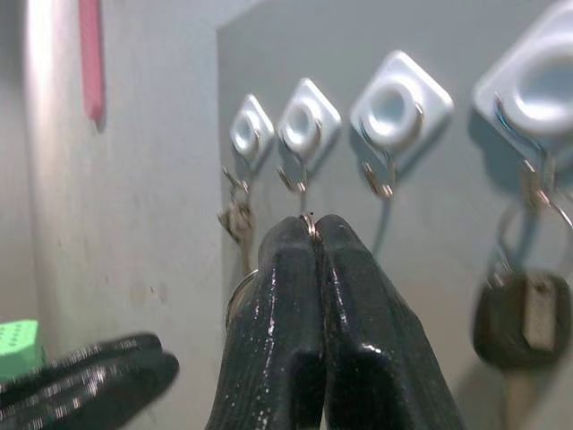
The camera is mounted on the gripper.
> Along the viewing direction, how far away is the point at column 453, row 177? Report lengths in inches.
About 5.7in.
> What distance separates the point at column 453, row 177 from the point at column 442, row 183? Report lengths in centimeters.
About 0.5cm.
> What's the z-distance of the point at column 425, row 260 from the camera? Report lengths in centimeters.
About 15.5cm.
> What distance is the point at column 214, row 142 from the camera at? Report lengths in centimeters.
About 30.6cm.
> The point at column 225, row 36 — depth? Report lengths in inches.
About 11.1in.
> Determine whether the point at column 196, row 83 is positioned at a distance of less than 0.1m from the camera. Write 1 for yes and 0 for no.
0
